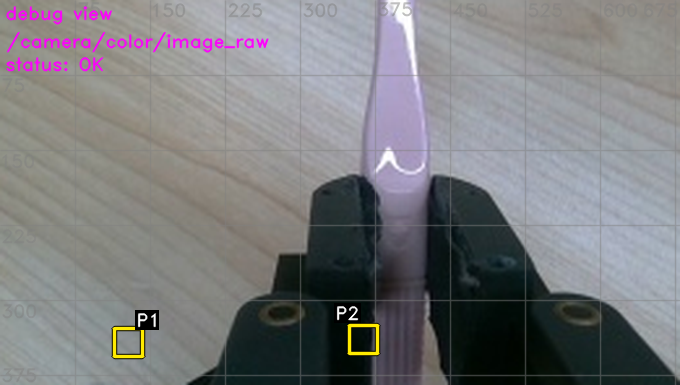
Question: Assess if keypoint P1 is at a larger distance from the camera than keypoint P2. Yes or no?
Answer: Yes.

